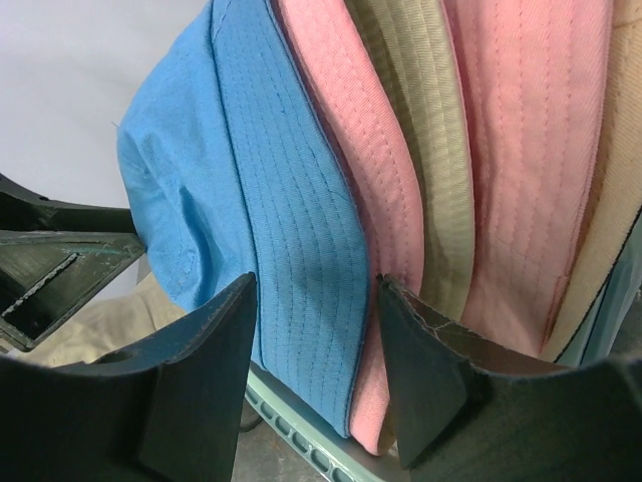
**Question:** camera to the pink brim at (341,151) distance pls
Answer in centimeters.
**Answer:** approx. 13.1 cm

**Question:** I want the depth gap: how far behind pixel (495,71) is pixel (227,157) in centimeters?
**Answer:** approx. 5.3 cm

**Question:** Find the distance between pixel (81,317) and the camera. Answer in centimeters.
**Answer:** approx. 34.2 cm

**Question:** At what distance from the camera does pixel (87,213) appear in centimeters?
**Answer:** approx. 25.2 cm

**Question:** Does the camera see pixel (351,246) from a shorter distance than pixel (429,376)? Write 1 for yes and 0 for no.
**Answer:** 0

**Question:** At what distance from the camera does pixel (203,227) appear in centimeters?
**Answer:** approx. 19.1 cm

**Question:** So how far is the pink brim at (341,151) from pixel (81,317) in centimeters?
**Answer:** approx. 31.9 cm

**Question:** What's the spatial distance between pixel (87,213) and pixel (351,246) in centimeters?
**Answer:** approx. 19.8 cm

